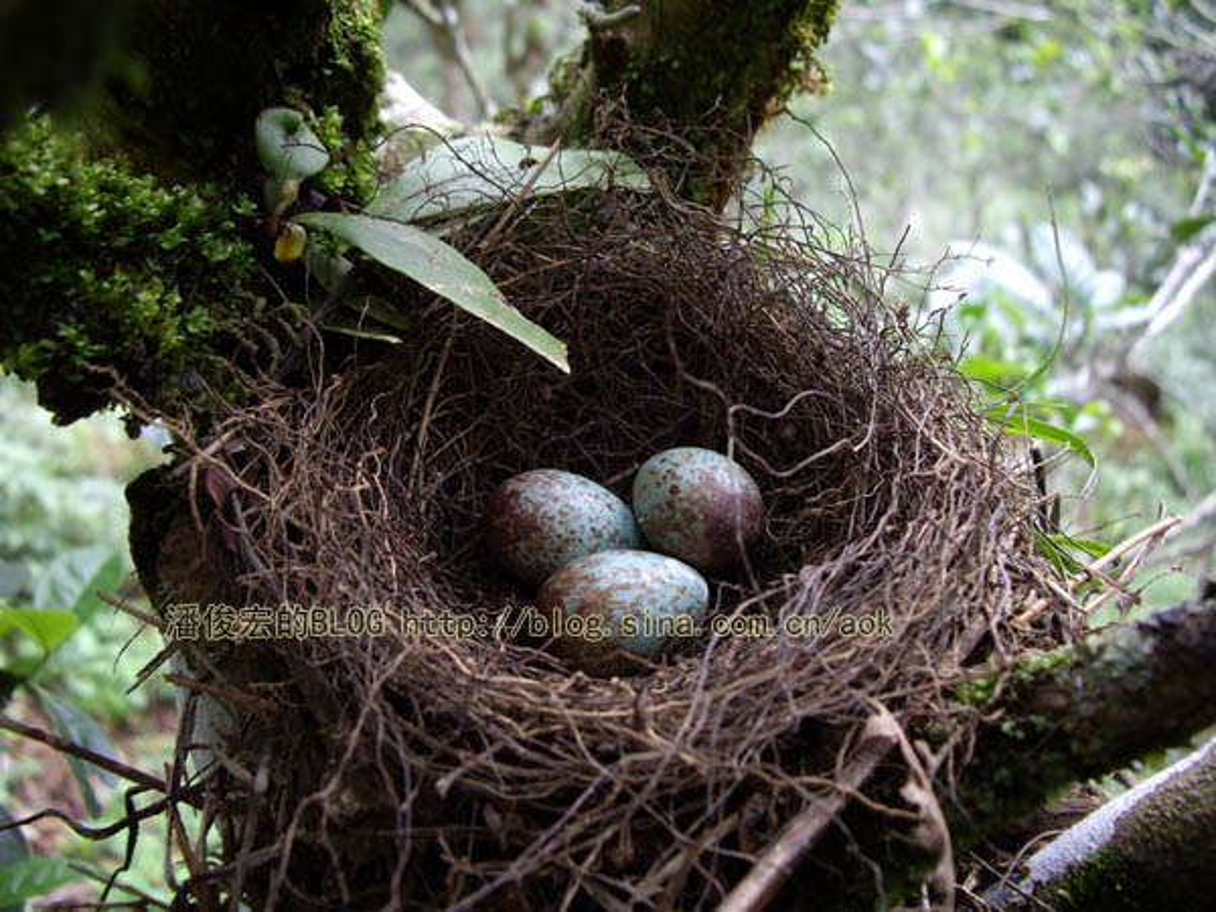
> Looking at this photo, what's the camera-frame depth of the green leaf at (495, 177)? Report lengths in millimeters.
About 240 mm.
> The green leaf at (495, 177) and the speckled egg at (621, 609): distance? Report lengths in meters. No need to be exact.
About 0.09 m.
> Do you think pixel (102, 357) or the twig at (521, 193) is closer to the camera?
Pixel (102, 357).
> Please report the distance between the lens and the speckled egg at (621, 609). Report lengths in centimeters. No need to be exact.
About 22 cm.
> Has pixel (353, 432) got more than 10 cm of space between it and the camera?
Yes.
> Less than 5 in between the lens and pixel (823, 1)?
No.
